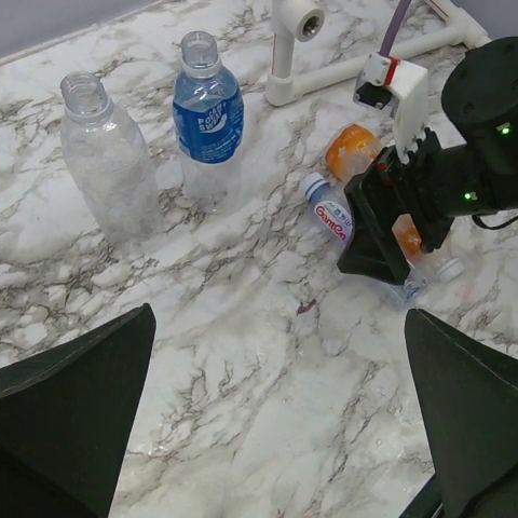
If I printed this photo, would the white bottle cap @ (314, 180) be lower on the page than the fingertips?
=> no
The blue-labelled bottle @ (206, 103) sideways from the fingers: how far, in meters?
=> left by 0.07 m
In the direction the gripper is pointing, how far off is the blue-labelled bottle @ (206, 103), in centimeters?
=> 25 cm
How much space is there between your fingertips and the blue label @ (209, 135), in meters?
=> 0.27 m
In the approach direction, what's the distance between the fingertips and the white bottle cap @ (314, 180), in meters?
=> 0.31 m
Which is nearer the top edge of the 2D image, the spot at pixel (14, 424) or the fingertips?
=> the fingertips
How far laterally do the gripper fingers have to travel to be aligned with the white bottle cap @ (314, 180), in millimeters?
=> right by 26 mm
